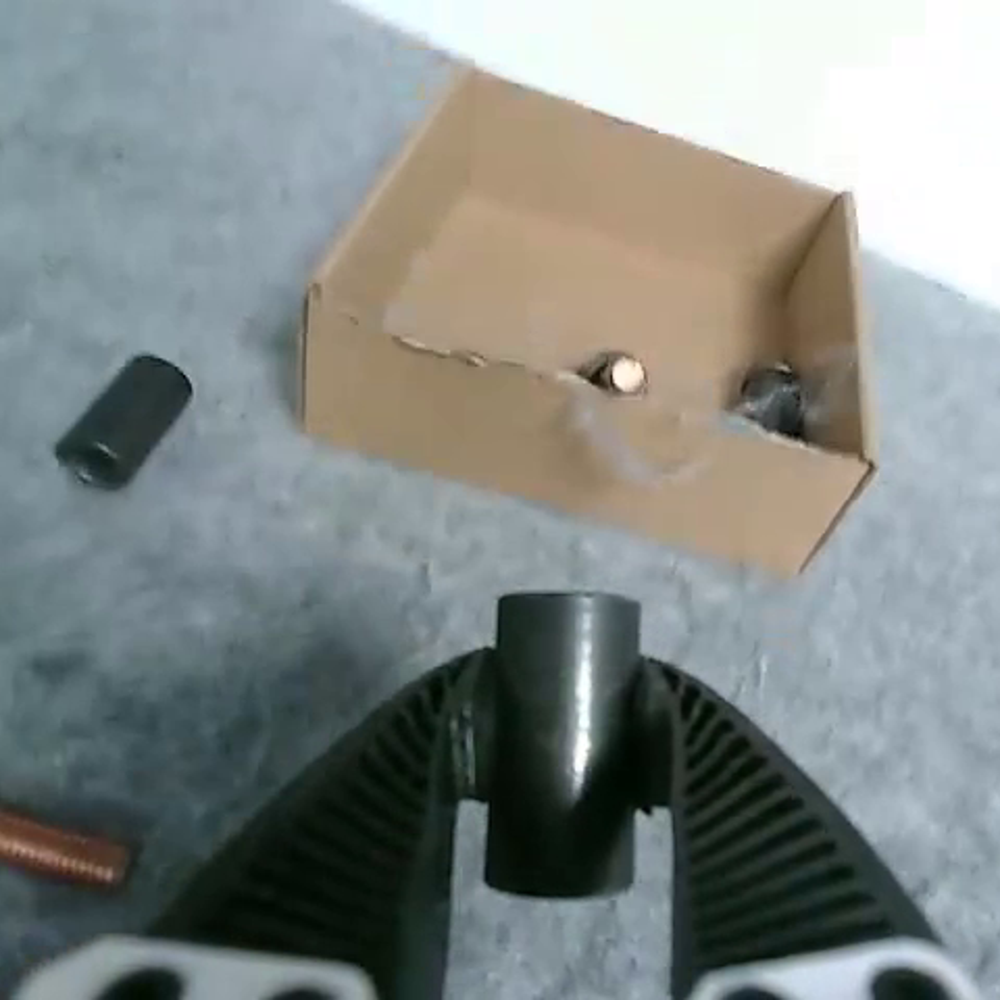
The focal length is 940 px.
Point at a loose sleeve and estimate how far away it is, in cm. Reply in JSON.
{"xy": [121, 423], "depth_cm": 23.0}
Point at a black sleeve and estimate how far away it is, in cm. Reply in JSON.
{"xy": [561, 771], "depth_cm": 11.6}
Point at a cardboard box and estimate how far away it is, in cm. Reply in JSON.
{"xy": [553, 448], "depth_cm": 25.0}
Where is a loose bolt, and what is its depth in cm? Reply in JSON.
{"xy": [17, 840], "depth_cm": 17.2}
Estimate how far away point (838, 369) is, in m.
0.286
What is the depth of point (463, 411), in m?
0.244
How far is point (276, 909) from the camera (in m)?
0.078
